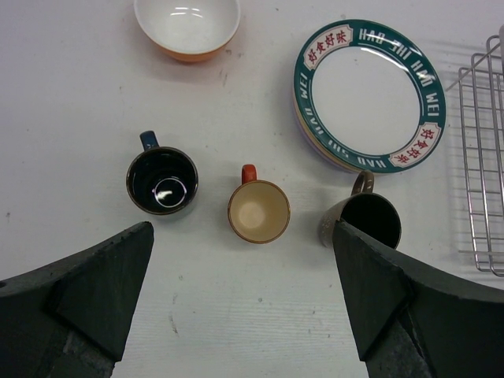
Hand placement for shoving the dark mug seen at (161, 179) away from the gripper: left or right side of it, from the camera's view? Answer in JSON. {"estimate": "right"}
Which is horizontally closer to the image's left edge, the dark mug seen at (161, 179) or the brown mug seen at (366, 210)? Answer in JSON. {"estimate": "the dark mug"}
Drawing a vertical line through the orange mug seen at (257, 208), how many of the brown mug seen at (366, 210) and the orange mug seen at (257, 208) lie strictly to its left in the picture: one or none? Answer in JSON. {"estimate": "none"}
